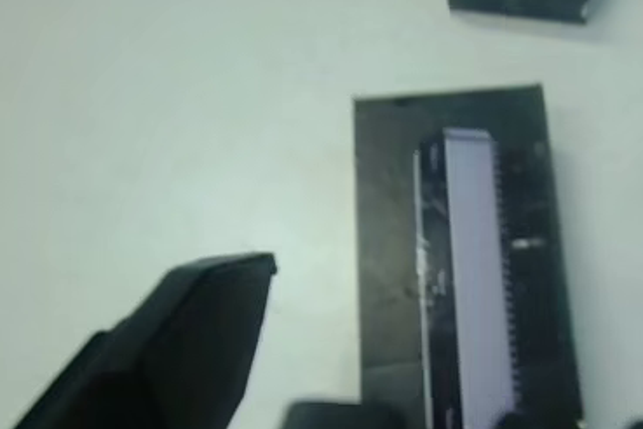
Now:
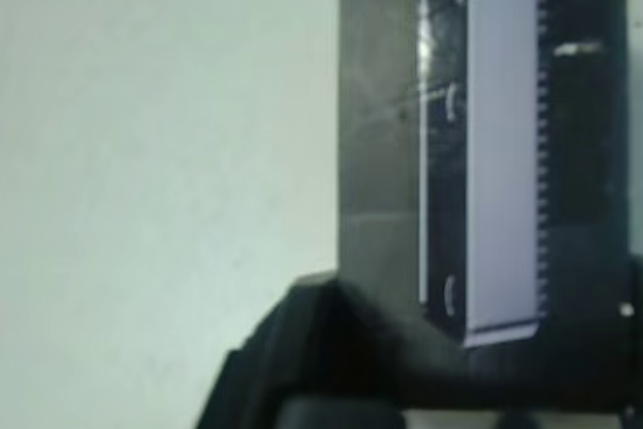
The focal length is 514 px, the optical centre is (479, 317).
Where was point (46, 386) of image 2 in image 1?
out of view
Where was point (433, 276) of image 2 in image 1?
moved
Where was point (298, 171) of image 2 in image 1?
out of view
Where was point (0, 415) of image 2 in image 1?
out of view
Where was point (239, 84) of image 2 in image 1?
out of view
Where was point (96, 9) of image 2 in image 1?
out of view
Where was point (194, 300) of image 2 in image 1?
out of view
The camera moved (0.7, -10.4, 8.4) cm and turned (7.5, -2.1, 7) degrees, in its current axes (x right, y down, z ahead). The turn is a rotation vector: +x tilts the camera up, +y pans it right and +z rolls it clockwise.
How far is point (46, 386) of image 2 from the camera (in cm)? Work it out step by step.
Match in image 1: out of view, so can't triangulate
Depth by eye ≈ 12.6 cm
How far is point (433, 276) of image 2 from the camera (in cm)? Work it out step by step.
Match in image 1: it moved, so can't triangulate
Depth by eye ≈ 9.3 cm
